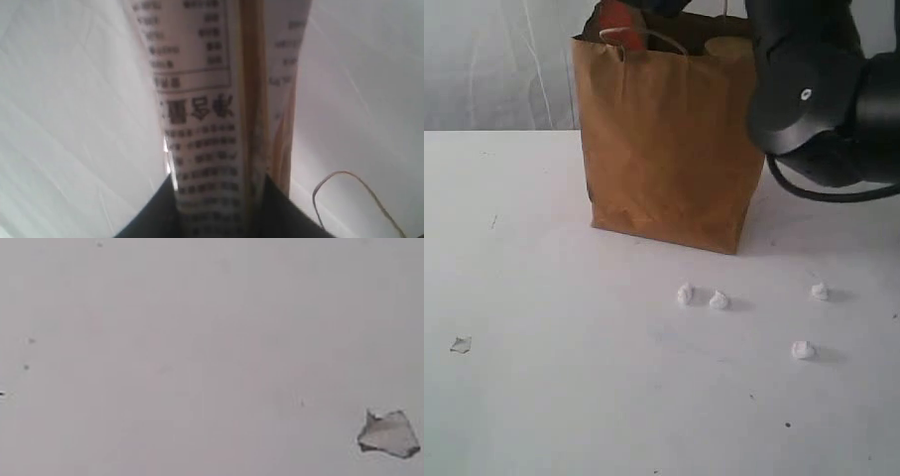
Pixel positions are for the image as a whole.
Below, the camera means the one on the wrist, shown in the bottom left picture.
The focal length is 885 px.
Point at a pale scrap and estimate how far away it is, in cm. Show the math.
Pixel: (388, 431)
Edges: (362, 426), (417, 438)
Size in pixels = sqrt((417 - 362)^2 + (438 - 426)^2) = 56 px
Real size: about 1.9 cm
Distance = focal length * real size / size in pixels = 885 * 1.9 / 56 = 30.0 cm
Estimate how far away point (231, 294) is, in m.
0.370
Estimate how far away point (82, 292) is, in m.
0.370
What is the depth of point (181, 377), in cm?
33.3
